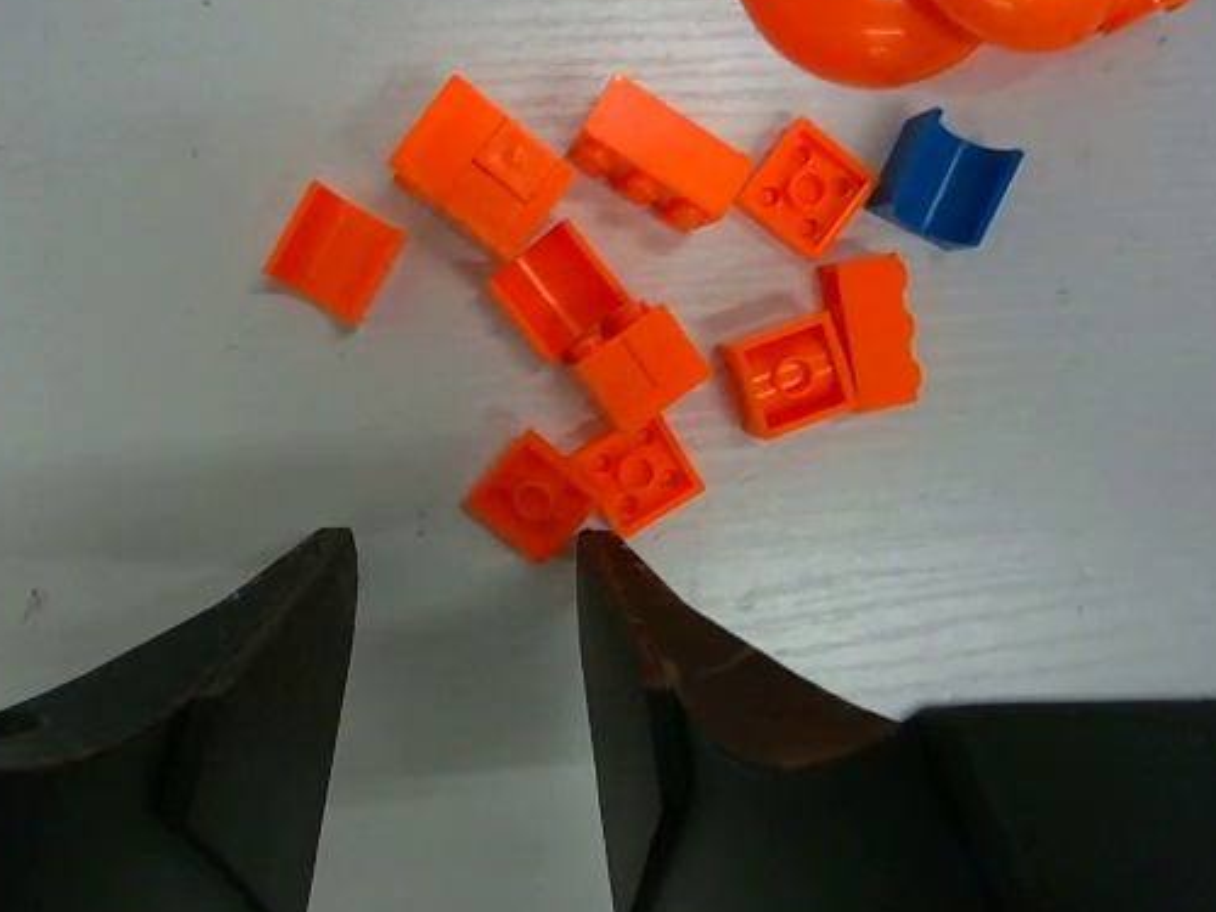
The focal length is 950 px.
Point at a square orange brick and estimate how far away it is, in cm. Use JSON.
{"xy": [789, 368], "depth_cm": 14.9}
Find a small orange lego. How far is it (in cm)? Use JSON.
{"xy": [334, 254], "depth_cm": 14.2}
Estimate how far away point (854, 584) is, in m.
0.159
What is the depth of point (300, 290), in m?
0.144
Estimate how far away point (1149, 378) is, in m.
0.157
